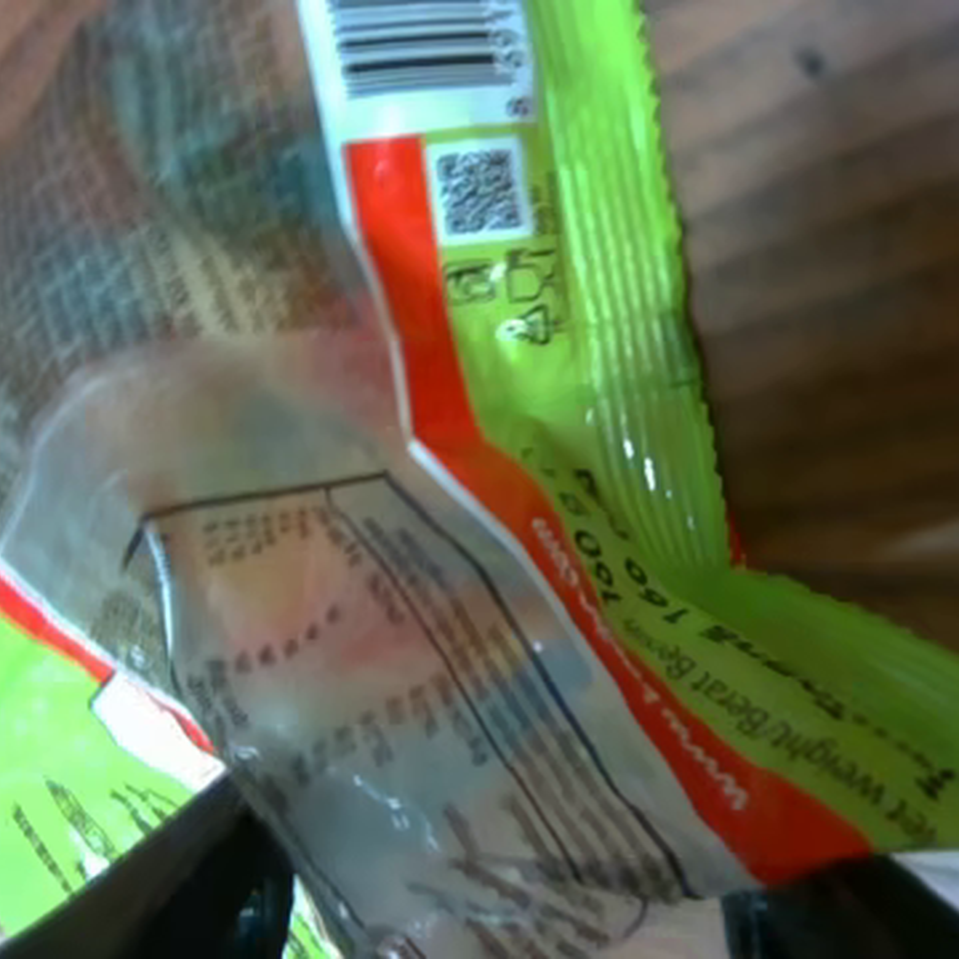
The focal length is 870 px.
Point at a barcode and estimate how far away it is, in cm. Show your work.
Position in the image: (419, 43)
Opposite edges: (336, 49), (520, 49)
Size in the image = 520 - 336 = 184 px
Real size: about 1.9 cm
Depth = focal length * real size / size in the image = 870 * 1.9 / 184 = 9.0 cm
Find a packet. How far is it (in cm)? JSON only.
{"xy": [230, 494], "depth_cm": 7.6}
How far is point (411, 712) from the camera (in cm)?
7.1
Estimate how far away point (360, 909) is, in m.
0.070
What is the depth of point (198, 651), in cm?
7.2
